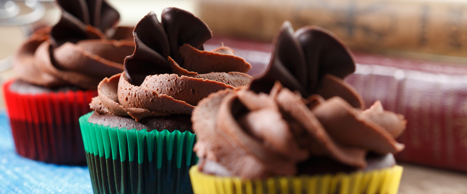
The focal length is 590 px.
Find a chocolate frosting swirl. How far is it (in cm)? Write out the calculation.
Position in the image: (294, 116)
Opposite edges: (197, 137), (402, 116)
Apparent size = sqrt((402 - 197)^2 + (137 - 116)^2) = 206 px
Physical size: about 6.4 cm
Distance from the camera = focal length * physical size / apparent size = 590 * 6.4 / 206 = 18.3 cm
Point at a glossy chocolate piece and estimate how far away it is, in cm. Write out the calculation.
Position in the image: (308, 63)
Opposite edges: (271, 58), (353, 70)
Apparent size = sqrt((353 - 271)^2 + (70 - 58)^2) = 83 px
Physical size: about 2.8 cm
Distance from the camera = focal length * physical size / apparent size = 590 * 2.8 / 83 = 19.9 cm
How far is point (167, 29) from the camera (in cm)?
24.2
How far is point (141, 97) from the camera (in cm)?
22.7
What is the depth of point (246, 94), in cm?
18.9
